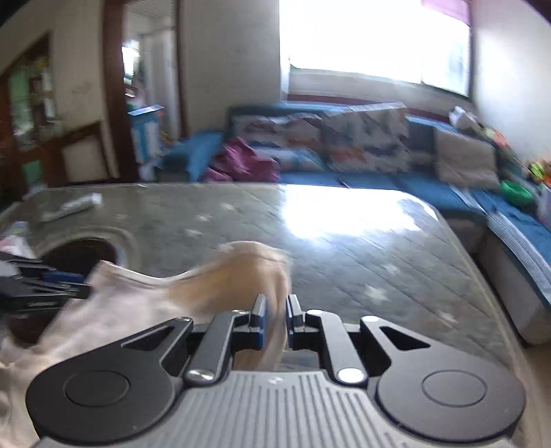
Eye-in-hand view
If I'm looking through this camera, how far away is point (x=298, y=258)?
31.9 cm
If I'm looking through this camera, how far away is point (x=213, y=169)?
134.1 cm
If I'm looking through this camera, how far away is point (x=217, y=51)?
147.5 cm
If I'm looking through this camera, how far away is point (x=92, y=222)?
40.5 cm
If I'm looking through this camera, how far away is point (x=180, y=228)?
37.9 cm
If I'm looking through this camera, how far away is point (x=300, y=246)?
34.0 cm
